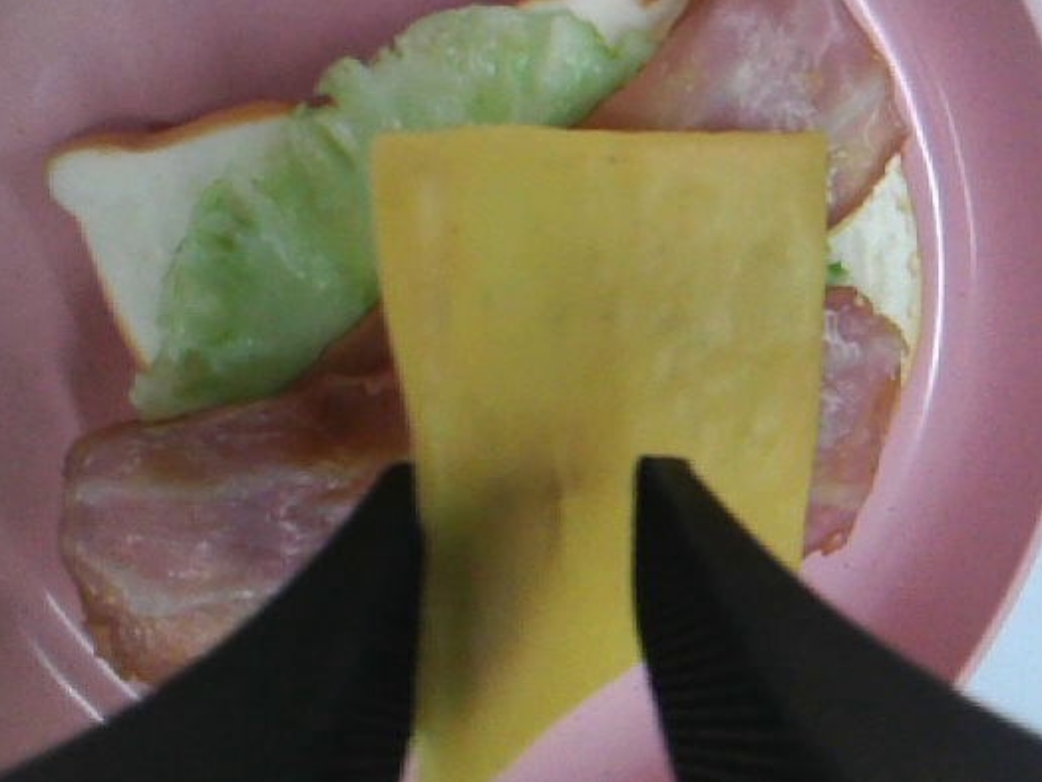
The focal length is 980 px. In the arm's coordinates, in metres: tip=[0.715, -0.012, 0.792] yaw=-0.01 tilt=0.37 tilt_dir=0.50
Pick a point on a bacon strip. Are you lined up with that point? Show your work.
Bacon strip: pixel (770, 56)
Going straight down, the gripper lands at: (530, 530)
Gap right in the image ~ 0.049 m
Gap up in the image ~ 0.058 m
Image right, in the arm's axes = (cos(yaw), sin(yaw)) = (cos(-0.01), sin(-0.01)) = (1.000, -0.010)
Image up, in the arm's axes = (-sin(yaw), cos(yaw)) = (0.010, 1.000)
Move = gap right * image right + gap up * image up = 0.049 * (1.000, -0.010) + 0.058 * (0.010, 1.000) = (0.050, 0.058) m
Target = tip + move = (0.715, -0.012) + (0.050, 0.058) = (0.765, 0.046) m
Length of the move = sqrt(0.050**2 + 0.058**2) = 0.077 m
Lined up (within 0.02 m)? 0.077 >= 0.02, so no
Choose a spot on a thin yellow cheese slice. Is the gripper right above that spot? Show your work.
Thin yellow cheese slice: pixel (603, 295)
Going straight down, the gripper lands at: (530, 530)
Gap right in the image ~ 0.010 m
Gap up in the image ~ 0.028 m
Image right, in the arm's axes = (cos(yaw), sin(yaw)) = (cos(-0.01), sin(-0.01)) = (1.000, -0.010)
Image up, in the arm's axes = (-sin(yaw), cos(yaw)) = (0.010, 1.000)
Move = gap right * image right + gap up * image up = 0.010 * (1.000, -0.010) + 0.028 * (0.010, 1.000) = (0.010, 0.028) m
Target = tip + move = (0.715, -0.012) + (0.010, 0.028) = (0.725, 0.016) m
Length of the move = sqrt(0.010**2 + 0.028**2) = 0.030 m
Lined up (within 0.02 m)? 0.030 >= 0.02, so no
